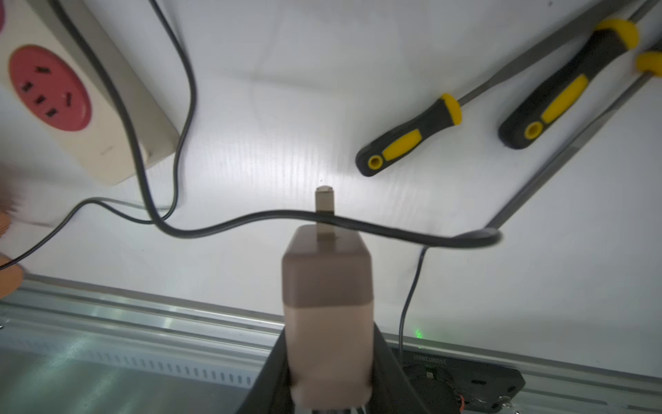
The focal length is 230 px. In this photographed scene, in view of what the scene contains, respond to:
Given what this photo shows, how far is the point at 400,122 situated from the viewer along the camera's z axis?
5.66 inches

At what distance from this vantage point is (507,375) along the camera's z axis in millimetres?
235

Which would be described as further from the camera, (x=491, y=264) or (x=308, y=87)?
(x=491, y=264)

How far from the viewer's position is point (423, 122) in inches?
5.08

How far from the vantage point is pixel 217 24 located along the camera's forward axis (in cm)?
12.7

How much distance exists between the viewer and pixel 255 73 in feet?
0.447

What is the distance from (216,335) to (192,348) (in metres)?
0.043

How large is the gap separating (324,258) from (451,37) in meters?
0.129

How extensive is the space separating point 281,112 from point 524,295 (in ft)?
0.798

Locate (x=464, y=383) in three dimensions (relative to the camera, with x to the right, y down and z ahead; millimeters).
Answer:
(143, 175, 242)

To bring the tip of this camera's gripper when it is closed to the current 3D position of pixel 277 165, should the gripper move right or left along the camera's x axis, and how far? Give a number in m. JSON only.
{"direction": "left", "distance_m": 0.036}

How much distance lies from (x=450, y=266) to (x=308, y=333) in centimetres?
16.5

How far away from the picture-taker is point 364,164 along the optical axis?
13.9 centimetres

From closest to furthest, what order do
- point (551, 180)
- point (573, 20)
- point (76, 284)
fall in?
point (573, 20) → point (551, 180) → point (76, 284)

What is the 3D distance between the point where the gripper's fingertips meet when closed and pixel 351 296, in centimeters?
4.0

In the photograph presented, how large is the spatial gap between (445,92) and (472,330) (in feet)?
0.689

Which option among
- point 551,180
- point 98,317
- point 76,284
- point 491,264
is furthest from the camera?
point 98,317

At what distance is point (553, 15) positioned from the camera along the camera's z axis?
115mm

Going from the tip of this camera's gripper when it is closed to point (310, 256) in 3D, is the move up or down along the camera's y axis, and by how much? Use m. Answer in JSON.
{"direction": "up", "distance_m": 0.036}

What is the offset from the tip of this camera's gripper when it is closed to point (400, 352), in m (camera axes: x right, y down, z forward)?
(0.071, 0.087, 0.133)

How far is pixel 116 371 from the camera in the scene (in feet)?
0.983

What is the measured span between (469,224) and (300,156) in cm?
13.2

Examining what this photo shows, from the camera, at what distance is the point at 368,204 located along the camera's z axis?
0.171 m

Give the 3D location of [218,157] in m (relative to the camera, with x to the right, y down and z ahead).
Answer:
(-0.077, -0.030, 0.162)

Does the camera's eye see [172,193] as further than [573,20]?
Yes

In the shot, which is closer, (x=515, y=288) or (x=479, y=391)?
(x=515, y=288)

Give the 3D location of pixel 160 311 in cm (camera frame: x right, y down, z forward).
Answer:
(-17.5, 10.5, 24.2)
